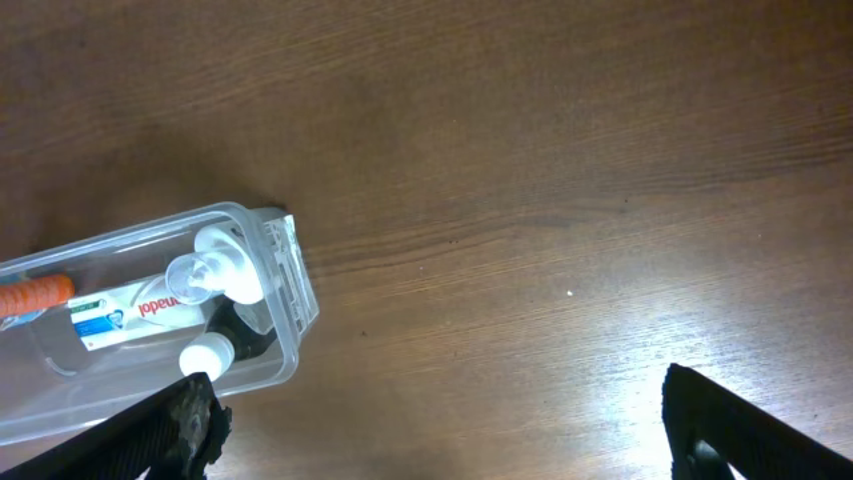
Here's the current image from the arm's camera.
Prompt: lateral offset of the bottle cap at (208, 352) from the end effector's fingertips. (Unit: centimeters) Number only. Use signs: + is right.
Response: -14.4

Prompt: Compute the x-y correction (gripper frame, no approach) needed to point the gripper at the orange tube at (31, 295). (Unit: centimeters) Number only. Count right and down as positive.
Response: (-33.9, 12.7)

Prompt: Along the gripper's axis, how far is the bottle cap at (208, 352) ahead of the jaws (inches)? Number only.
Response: 6.2

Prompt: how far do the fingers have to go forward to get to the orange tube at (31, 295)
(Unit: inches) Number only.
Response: 9.5

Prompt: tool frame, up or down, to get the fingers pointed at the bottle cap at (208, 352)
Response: down

